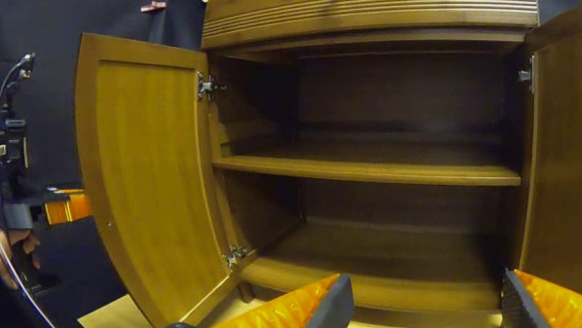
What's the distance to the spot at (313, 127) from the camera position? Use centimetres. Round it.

about 82 cm

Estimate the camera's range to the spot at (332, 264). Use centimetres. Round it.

about 68 cm

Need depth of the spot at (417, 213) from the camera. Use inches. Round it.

about 30 in

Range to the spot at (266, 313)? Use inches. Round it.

about 5 in

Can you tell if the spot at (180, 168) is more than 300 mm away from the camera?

yes

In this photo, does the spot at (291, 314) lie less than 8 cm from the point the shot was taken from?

no

